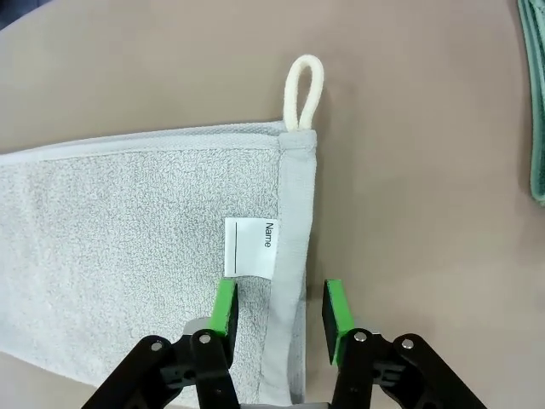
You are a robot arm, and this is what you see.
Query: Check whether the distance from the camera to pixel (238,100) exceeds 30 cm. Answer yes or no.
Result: No
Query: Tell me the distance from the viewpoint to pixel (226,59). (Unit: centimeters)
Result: 14 cm
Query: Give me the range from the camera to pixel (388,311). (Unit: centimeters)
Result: 16 cm
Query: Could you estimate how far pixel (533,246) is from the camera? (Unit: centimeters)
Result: 15 cm
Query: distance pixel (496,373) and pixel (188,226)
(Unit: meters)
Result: 0.25 m
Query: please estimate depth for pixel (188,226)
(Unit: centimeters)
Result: 16 cm
